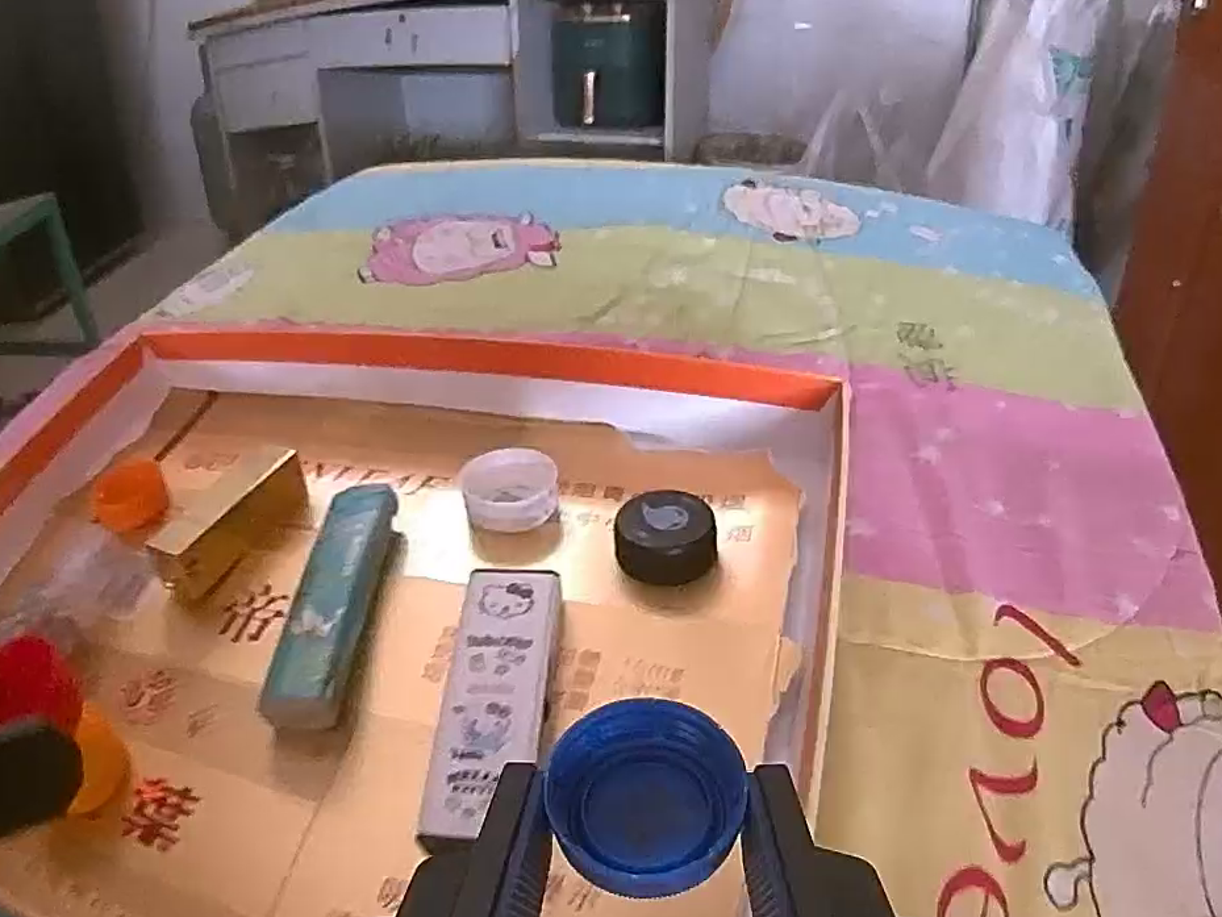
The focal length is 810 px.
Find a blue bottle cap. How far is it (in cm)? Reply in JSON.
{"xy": [645, 796], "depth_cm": 12.2}
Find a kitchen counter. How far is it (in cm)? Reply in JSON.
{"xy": [458, 33], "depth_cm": 135.9}
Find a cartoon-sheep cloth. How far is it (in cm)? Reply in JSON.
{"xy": [1010, 494], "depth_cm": 27.0}
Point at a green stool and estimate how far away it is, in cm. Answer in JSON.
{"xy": [71, 271], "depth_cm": 124.3}
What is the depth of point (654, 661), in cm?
21.0
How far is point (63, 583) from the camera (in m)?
0.207
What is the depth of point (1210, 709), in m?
0.201
